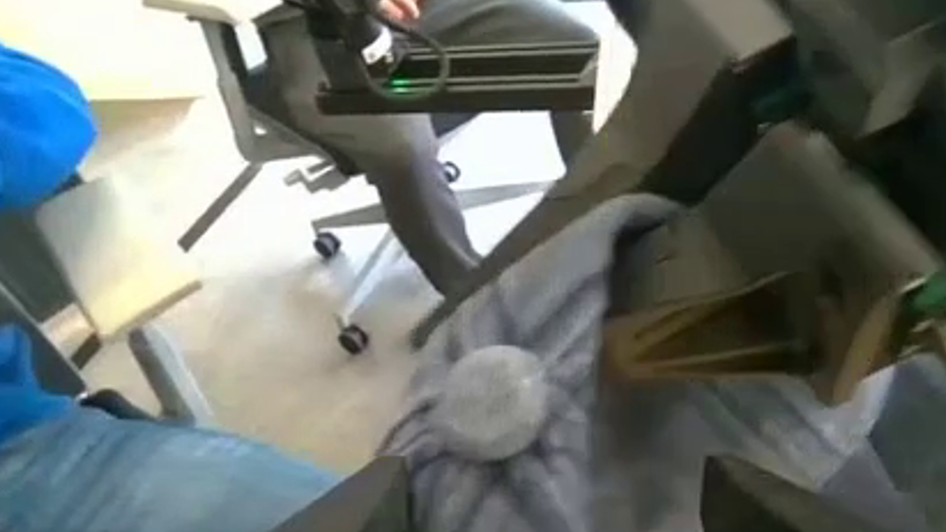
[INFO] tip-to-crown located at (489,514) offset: Left by 0.01 m, down by 0.00 m and back by 0.01 m
